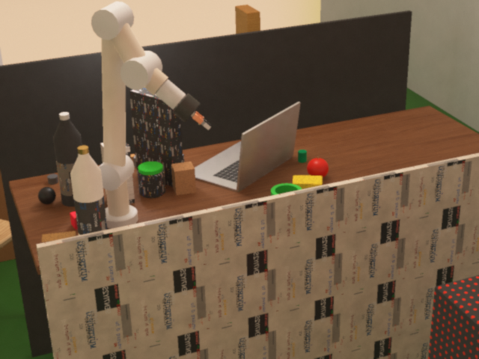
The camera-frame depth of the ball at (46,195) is 2.68 metres.
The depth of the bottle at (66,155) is 2.61 metres.
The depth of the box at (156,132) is 2.76 metres.
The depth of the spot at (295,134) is 2.95 metres.
